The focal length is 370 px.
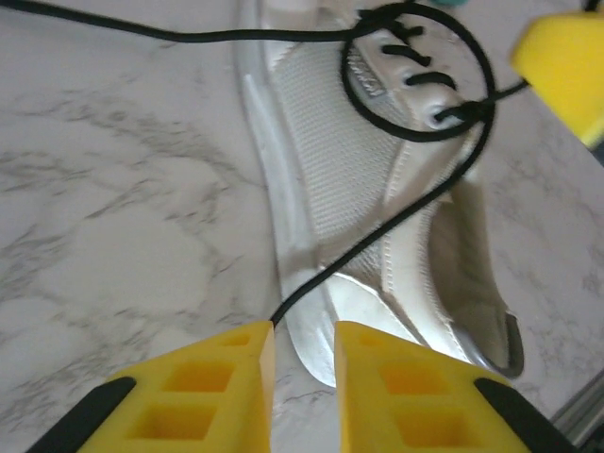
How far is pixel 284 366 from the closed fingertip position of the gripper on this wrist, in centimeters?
8.8

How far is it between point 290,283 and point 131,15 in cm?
13.1

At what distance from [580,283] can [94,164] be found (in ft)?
1.64

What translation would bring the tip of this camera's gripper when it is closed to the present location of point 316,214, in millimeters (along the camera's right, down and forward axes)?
(6, -34, 59)

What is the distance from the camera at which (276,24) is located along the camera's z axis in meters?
0.16

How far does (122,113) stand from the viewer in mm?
145

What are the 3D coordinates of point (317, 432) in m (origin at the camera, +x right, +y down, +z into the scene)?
(0.008, 0.103, 0.181)

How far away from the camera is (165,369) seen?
6.8cm

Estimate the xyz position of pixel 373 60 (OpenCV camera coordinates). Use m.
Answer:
(0.030, -0.068, 0.151)

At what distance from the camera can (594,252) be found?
0.46m

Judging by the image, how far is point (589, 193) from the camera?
480mm

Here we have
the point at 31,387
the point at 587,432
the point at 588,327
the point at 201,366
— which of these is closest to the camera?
the point at 201,366

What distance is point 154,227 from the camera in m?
0.15

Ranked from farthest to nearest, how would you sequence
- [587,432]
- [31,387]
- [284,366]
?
[587,432] > [284,366] > [31,387]

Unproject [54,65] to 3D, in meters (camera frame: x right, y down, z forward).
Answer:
(-0.089, -0.058, 0.133)

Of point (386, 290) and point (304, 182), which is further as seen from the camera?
point (304, 182)

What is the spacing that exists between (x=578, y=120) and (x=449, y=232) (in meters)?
0.06

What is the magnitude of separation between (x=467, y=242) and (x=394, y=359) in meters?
0.10

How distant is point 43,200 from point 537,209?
412 mm

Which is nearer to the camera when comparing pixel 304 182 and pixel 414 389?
pixel 414 389

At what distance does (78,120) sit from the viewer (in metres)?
0.14

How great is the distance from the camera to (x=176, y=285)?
0.15m

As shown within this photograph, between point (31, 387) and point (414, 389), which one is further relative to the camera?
point (31, 387)

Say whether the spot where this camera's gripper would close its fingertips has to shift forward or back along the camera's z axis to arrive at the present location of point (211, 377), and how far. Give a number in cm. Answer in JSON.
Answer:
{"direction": "back", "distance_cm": 2.2}

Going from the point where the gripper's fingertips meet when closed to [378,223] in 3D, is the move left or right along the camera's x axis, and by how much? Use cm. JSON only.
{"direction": "right", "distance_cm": 2.9}

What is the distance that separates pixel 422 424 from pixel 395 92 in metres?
0.12

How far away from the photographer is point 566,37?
10.7cm
